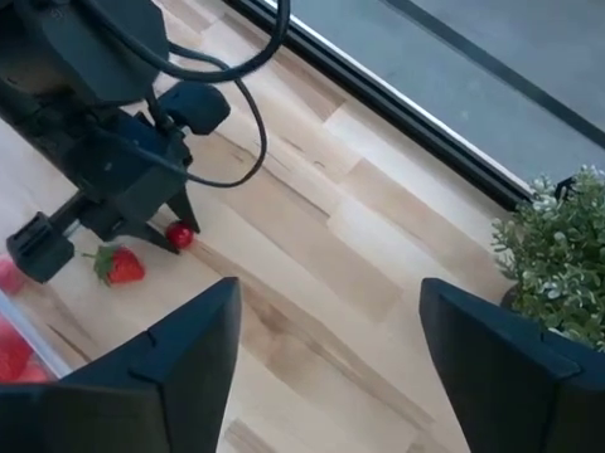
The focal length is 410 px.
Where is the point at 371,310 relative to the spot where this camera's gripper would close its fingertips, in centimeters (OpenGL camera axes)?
(5.2, -5.7, -26.4)

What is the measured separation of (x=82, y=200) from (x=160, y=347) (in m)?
0.260

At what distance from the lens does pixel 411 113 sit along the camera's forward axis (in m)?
0.429

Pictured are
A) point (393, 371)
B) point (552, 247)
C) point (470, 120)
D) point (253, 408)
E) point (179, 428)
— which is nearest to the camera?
point (179, 428)

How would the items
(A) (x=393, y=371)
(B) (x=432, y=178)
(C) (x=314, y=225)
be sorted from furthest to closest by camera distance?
(B) (x=432, y=178) > (C) (x=314, y=225) > (A) (x=393, y=371)

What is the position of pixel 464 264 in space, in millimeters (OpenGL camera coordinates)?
(157, -37, -399)

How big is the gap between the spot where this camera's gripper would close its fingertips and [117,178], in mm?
197

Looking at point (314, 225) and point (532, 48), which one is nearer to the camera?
point (314, 225)

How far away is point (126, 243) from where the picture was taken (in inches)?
14.41

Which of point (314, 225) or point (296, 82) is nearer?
point (314, 225)

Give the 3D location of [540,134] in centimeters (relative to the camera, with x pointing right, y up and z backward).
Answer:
(93.2, 36.4, -160.4)

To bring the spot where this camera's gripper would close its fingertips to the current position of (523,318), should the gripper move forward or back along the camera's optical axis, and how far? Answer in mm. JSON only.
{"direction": "back", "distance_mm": 28}

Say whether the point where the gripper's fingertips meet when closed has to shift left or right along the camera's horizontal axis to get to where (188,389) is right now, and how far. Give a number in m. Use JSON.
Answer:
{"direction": "left", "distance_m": 0.029}

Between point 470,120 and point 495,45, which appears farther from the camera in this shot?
point 495,45

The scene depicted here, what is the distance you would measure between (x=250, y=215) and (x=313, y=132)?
11.2 centimetres

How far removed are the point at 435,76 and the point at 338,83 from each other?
135.3cm

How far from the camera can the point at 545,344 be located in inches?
2.75

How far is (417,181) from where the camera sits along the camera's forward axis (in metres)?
0.423

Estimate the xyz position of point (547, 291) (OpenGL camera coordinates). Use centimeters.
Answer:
(14.9, -4.0, -24.9)

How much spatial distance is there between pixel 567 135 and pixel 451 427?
1.660 m

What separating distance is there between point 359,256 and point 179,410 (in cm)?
33.4

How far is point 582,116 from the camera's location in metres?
1.661

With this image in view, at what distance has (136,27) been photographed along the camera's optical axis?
199 mm

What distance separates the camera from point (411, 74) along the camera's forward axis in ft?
5.294

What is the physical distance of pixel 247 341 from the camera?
1.152ft

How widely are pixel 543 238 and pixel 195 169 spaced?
11.74 inches

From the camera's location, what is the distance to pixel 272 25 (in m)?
0.453
